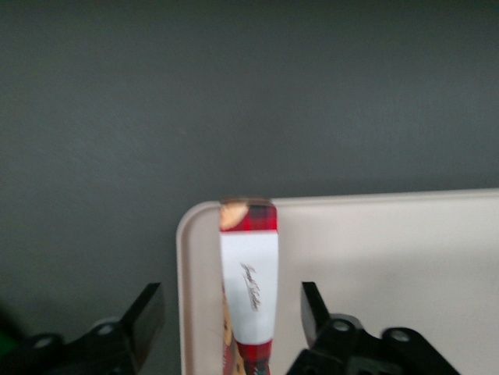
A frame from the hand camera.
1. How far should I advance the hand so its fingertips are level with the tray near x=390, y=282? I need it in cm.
12.4 cm forward.
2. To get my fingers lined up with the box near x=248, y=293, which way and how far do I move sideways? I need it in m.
0.010 m right, more or less.
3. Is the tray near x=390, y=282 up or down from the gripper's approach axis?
Move the gripper down.
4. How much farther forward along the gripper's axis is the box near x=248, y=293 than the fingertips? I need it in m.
0.019 m along the approach axis.
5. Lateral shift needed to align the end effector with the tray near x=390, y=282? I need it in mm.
I'd say 149 mm right.
